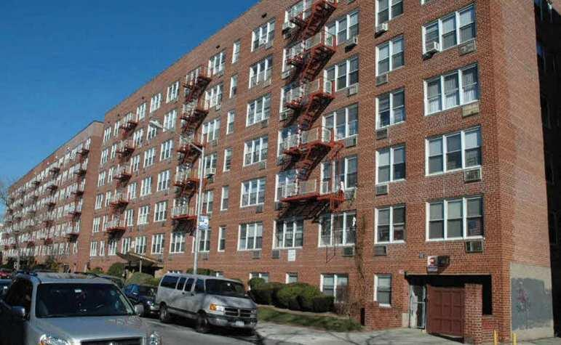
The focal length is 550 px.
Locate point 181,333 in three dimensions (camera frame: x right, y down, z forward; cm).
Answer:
(-324, 529, 1794)

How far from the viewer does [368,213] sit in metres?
26.7

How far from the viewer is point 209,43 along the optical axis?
152 feet

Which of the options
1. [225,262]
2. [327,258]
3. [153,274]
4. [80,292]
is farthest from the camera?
[153,274]

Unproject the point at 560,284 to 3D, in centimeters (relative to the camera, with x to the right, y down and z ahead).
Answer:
(1278, 511, 2498)

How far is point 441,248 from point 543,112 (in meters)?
9.72

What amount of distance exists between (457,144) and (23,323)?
1904 cm

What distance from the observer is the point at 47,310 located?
9008 millimetres

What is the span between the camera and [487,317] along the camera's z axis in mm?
19859

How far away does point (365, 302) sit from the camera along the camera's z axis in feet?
79.3

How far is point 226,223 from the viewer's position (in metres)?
37.9

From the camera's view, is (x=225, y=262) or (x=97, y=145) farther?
(x=97, y=145)

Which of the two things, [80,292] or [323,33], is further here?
[323,33]

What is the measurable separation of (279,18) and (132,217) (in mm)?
26308

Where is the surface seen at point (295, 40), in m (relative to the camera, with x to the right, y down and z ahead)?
(0.98, -8.48, 35.06)

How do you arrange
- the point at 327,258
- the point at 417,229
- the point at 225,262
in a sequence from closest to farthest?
the point at 417,229 → the point at 327,258 → the point at 225,262

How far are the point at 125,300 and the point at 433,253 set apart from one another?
16014mm

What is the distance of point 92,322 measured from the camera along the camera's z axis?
859cm

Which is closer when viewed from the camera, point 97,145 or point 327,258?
point 327,258

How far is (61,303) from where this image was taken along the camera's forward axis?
9.27 meters

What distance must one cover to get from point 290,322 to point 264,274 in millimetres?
9334

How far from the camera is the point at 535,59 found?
25.9 metres

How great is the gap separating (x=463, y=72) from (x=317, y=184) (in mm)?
9781
